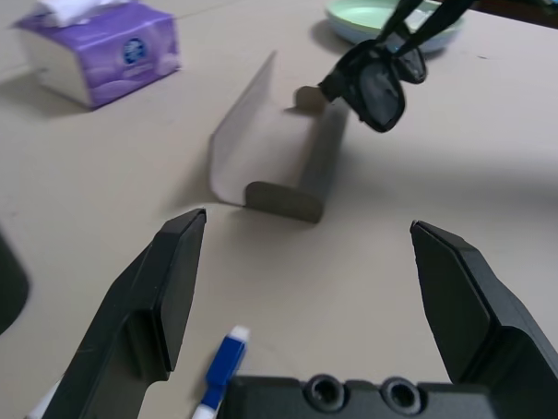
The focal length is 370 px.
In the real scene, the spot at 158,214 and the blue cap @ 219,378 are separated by 131 millimeters, point to point.
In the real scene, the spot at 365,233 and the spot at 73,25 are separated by 321 millimeters, point to point.
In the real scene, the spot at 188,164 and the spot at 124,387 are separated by 245 millimeters, point to point.
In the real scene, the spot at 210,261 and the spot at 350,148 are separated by 173 millimeters, point to point.
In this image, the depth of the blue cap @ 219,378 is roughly 174 millimeters.
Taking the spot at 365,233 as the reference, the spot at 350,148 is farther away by 71 millimeters.
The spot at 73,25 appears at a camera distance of 329 millimeters.
